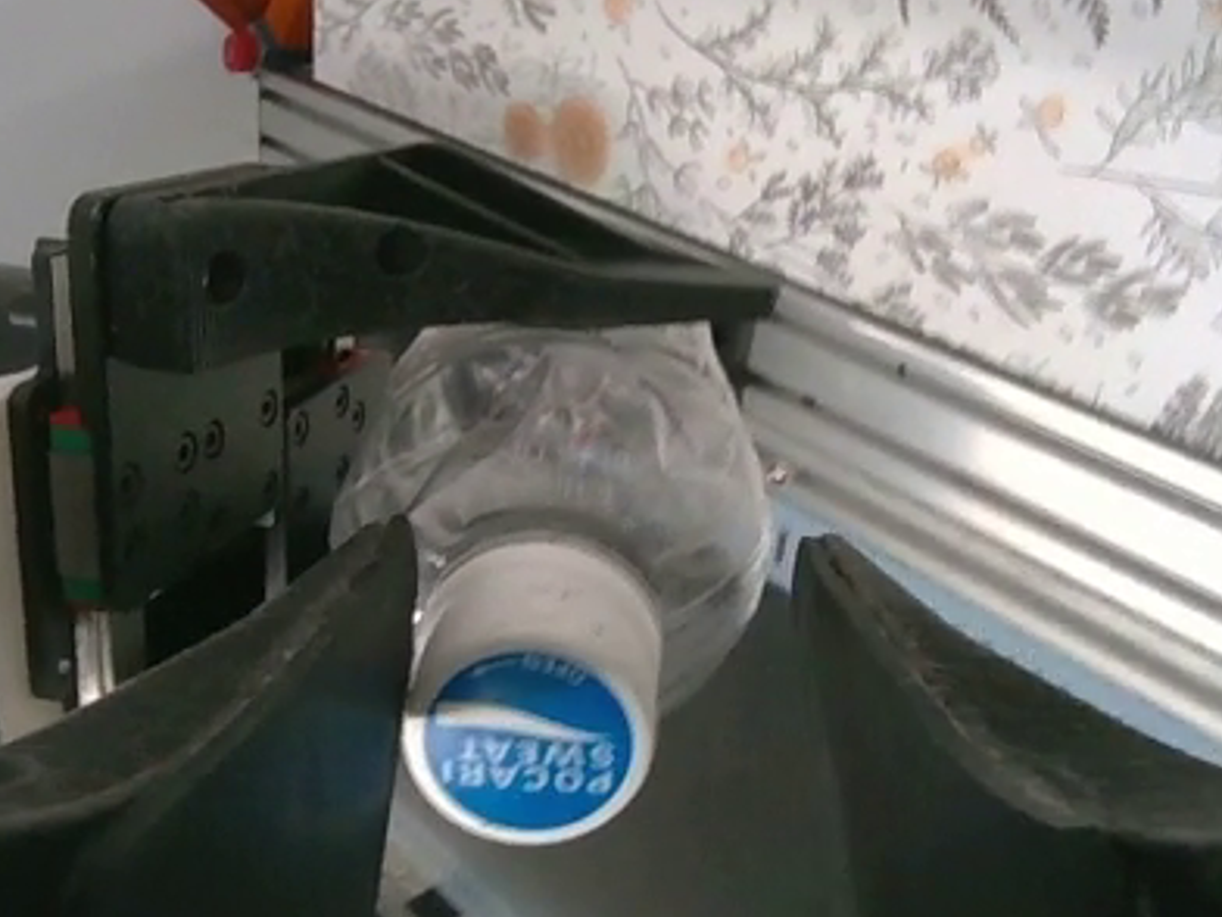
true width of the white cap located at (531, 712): 27 mm
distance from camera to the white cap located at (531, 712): 136 mm
